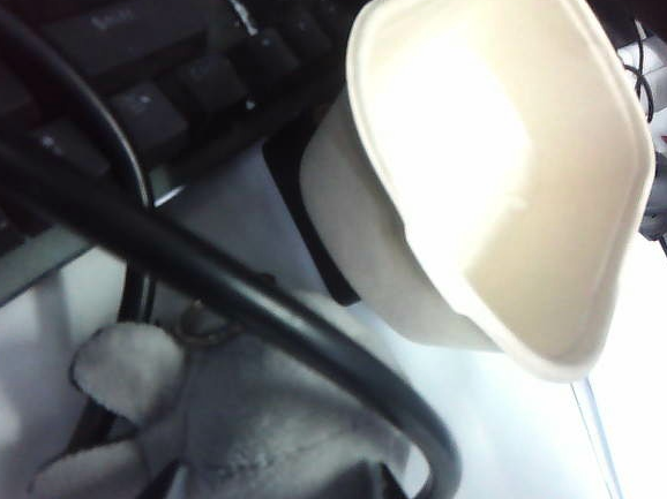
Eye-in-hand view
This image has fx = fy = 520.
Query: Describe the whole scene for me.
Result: A cluttered desk with a white surface is seen from close up, with a dark keyboard at the upper left and a pale, open container at the upper right. A soft grey plush item lies near the bottom, and a thick black cable crosses in front of it. The light is very bright on the right side.
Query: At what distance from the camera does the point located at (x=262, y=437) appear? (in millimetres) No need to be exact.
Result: 85 mm
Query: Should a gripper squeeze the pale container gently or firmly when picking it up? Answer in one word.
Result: Gently
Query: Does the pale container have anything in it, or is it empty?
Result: The pale container looks empty.
